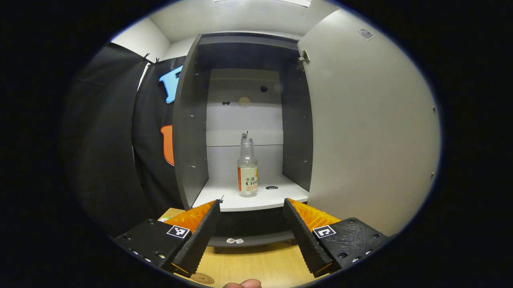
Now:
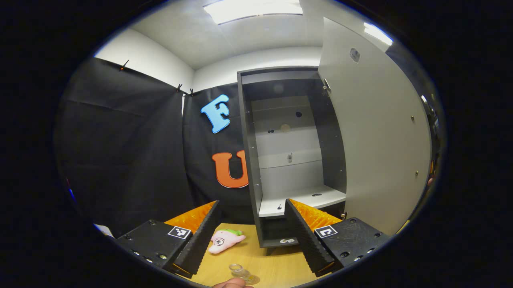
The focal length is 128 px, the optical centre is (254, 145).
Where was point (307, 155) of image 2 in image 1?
[266, 137]
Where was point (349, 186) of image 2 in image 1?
[313, 182]
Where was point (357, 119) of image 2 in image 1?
[340, 96]
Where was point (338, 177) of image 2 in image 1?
[300, 169]
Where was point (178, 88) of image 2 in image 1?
[145, 57]
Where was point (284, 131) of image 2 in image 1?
[242, 105]
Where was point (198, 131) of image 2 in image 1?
[151, 101]
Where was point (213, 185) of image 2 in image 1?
[159, 162]
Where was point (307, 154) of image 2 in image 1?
[266, 136]
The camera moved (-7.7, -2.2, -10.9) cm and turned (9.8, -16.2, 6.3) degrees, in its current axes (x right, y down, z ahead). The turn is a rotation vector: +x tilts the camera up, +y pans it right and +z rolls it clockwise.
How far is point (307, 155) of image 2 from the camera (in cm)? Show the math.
Same point in image 1: (266, 137)
Lens distortion: small
Corrected for the turn = (266, 137) rotated by (-9.8, 16.2, -6.3) degrees = (305, 156)
Parallax in x = 305 - 307 = -2 px, too small to triangulate
Depth by eye ≈ 64.0 cm
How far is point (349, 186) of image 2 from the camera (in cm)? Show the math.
Same point in image 1: (313, 182)
Lens distortion: too large to triangulate
Depth by eye ≈ 35.0 cm
